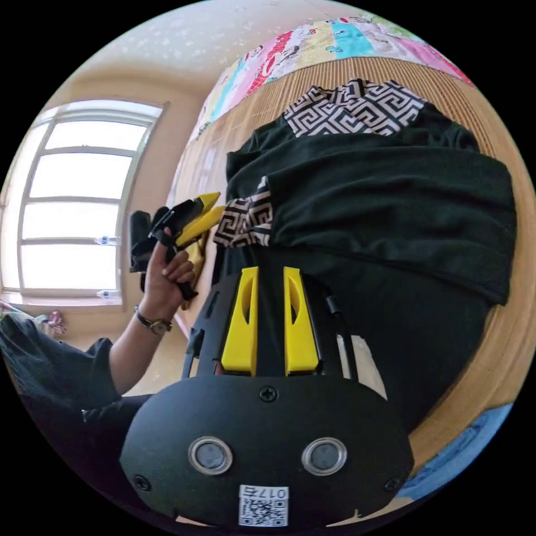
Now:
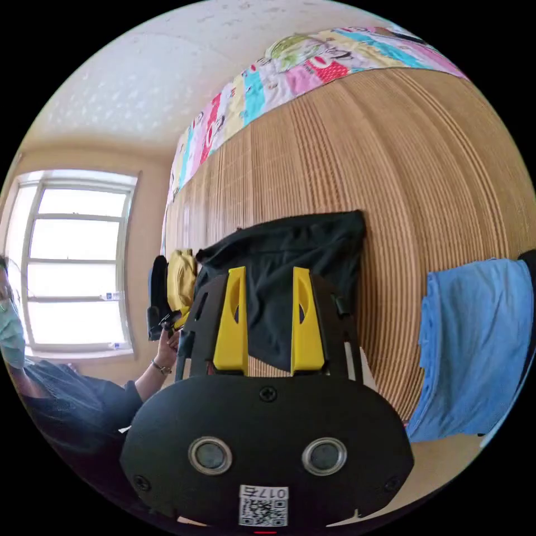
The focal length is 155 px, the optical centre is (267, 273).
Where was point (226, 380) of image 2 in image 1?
on the gripper
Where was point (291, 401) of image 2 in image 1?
on the gripper
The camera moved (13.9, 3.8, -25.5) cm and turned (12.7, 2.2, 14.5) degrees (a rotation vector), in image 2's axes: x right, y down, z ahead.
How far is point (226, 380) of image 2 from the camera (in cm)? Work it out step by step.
Same point in image 1: it moves with the camera, so can't triangulate
Depth ≈ 4.7 cm
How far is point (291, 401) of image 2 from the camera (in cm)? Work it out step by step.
Same point in image 1: it moves with the camera, so can't triangulate
Depth ≈ 4.2 cm
